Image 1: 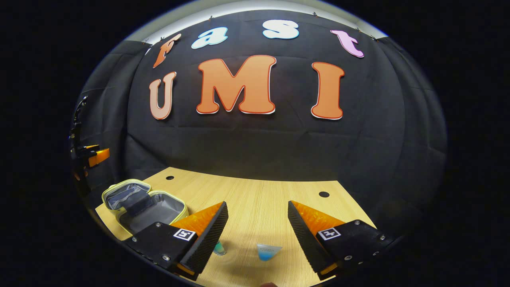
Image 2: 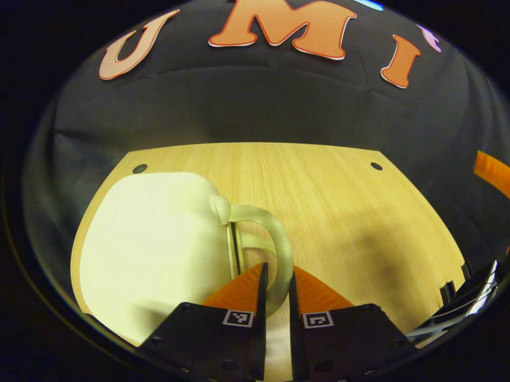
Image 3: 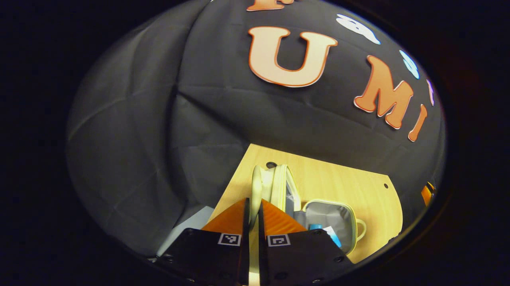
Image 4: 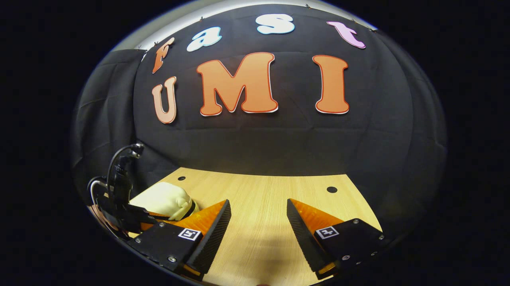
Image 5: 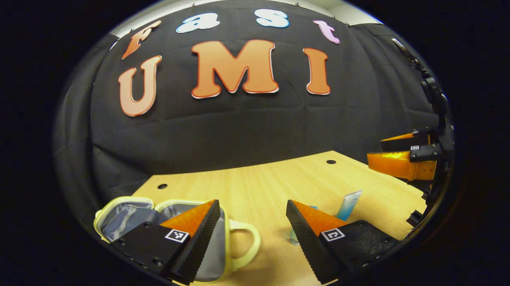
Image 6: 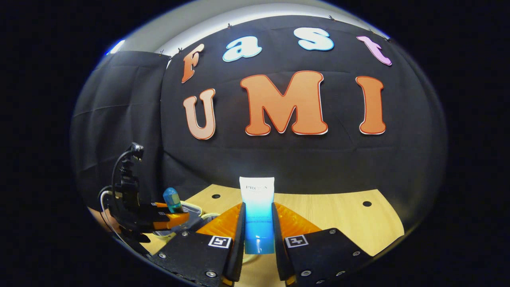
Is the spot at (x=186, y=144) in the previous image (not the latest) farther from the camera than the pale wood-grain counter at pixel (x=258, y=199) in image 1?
Yes
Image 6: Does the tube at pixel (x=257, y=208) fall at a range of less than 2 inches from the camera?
No
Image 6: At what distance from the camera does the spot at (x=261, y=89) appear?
18.9 inches
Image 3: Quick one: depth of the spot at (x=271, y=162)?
26.7 inches
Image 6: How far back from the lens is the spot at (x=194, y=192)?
32.7 inches
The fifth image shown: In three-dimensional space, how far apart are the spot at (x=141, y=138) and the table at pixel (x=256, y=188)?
26.0 inches
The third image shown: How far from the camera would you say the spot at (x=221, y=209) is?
15.5 inches
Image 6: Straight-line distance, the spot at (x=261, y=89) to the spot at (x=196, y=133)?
18.2 inches
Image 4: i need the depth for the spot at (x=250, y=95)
18.3 inches
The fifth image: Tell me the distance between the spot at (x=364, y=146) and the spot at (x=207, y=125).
47.5 inches
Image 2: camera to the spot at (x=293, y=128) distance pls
20.2 inches
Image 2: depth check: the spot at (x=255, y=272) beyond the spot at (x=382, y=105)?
No
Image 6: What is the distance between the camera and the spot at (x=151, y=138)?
27.9 inches
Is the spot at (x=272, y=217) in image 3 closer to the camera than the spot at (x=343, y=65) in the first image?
Yes
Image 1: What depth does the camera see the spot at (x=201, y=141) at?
23.3 inches
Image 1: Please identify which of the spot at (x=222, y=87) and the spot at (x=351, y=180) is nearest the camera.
The spot at (x=222, y=87)
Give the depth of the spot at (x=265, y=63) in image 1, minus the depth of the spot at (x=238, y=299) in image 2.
12.8 inches
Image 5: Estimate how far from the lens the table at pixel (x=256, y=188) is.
20.5 inches
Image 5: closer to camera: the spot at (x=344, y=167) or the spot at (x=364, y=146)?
The spot at (x=344, y=167)
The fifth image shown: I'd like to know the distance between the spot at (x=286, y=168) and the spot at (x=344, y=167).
12.6 inches
